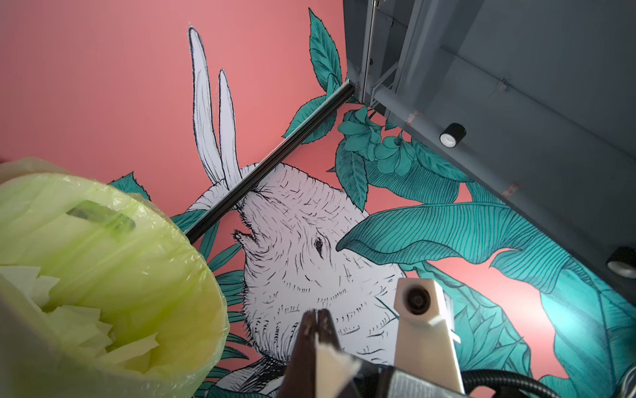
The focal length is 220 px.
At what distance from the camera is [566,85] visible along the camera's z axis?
1928mm

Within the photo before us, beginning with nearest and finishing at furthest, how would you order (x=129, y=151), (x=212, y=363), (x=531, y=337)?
(x=212, y=363) → (x=129, y=151) → (x=531, y=337)

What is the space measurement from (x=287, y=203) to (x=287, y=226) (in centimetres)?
7.3

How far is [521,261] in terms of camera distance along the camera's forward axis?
0.59 metres

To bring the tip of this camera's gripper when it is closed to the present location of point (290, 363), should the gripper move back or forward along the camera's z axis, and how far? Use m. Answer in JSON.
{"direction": "back", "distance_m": 0.029}

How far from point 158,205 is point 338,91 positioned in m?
0.69

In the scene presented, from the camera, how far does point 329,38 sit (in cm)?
66.1

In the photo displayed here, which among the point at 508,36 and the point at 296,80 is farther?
the point at 508,36

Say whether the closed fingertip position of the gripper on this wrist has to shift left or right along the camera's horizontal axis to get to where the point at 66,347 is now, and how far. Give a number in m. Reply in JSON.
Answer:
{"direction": "left", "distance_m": 0.159}

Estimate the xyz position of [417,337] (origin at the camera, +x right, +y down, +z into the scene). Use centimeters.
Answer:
(8.5, 11.0, 18.1)

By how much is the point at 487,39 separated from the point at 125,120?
302.3 cm

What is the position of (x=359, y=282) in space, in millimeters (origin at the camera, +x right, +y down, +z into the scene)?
(136, 240, 640)

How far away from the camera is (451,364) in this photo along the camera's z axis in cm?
16.2

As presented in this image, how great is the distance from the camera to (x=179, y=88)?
0.46 m

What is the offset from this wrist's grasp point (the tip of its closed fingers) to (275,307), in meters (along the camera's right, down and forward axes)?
(-0.108, 0.264, 0.558)

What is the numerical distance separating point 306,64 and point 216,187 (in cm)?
45.1

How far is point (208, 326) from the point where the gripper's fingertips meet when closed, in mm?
284

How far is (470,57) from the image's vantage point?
2420 mm

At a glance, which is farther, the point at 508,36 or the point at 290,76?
the point at 508,36

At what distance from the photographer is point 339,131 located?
0.83 metres

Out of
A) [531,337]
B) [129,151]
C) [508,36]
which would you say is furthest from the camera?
[508,36]

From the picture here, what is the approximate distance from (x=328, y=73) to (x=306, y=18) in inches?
8.01

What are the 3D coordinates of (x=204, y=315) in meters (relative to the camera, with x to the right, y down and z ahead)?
(-0.160, 0.170, 0.331)

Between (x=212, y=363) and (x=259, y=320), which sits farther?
(x=259, y=320)

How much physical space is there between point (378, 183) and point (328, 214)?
0.19 m

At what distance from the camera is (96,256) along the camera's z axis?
1.108 ft

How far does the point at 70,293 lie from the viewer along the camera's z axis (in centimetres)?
33.4
